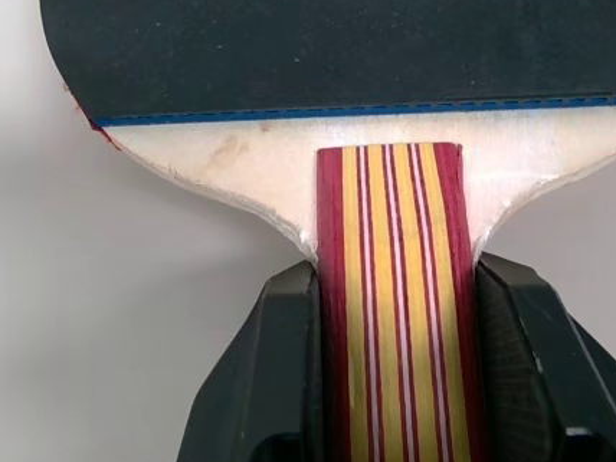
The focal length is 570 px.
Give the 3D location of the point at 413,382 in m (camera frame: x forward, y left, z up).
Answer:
(0.077, -0.014, -0.021)

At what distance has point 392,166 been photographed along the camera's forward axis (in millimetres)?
92

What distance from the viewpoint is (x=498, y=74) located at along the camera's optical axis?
99 millimetres

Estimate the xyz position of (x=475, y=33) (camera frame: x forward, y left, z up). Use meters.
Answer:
(0.101, -0.030, 0.036)

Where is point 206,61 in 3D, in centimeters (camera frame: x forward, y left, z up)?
(10.3, 1.8, 3.1)

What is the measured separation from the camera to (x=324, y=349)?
0.263 ft

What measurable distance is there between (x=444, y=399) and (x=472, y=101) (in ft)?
0.171

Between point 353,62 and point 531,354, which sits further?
point 353,62

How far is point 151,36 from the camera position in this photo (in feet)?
0.341

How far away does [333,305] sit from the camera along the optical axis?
0.082 m

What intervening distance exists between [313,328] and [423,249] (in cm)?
2.2

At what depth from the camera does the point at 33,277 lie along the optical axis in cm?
11.7

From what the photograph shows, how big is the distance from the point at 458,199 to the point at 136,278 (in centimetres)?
6.5

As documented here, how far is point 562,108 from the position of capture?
0.098 m

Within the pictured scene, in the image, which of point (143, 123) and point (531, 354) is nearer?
point (531, 354)

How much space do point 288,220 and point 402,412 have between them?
3.6 cm

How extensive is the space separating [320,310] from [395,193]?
0.073 feet

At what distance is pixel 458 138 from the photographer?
0.097m

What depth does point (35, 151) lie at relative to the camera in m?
0.125

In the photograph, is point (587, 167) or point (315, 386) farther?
point (587, 167)

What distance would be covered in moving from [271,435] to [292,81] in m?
0.064
